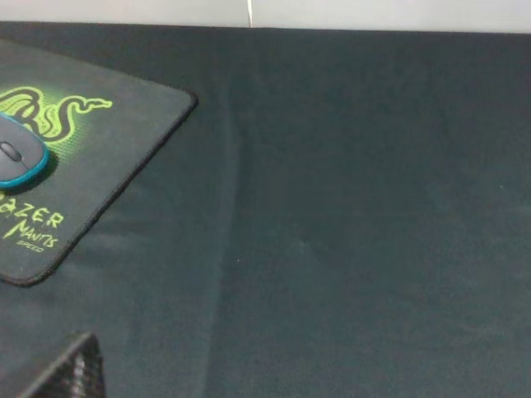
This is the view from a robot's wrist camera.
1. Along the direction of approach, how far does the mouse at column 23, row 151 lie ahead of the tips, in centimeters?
36.8 centimeters
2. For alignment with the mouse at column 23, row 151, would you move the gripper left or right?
Left
